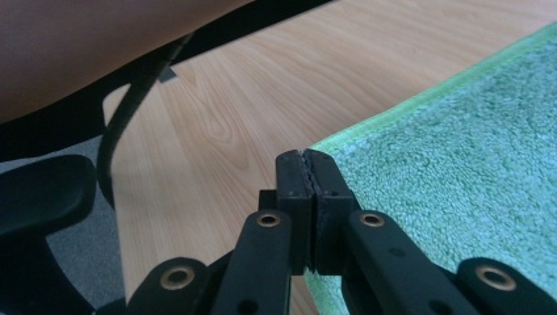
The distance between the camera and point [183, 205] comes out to 201 millimetres.
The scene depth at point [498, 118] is 196 millimetres.
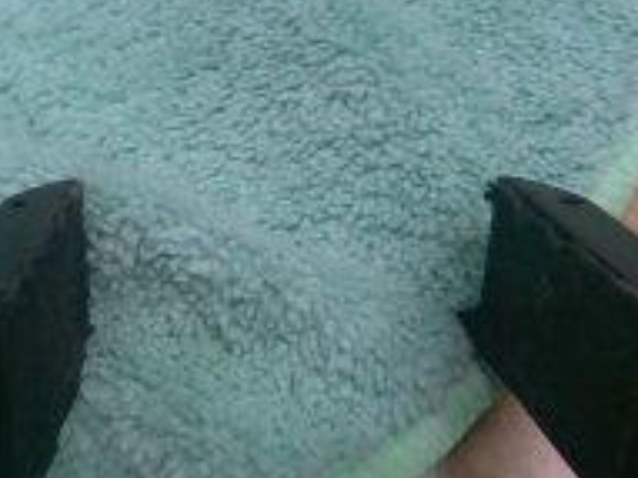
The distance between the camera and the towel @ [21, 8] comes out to 116 millimetres.
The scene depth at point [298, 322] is 93 millimetres.
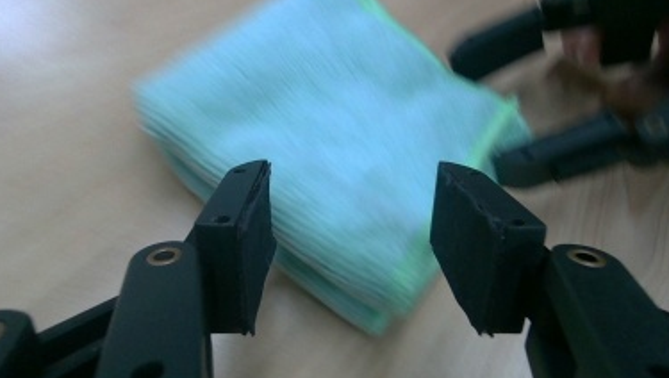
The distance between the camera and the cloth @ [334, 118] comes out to 146 millimetres.
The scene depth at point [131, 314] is 57 millimetres.
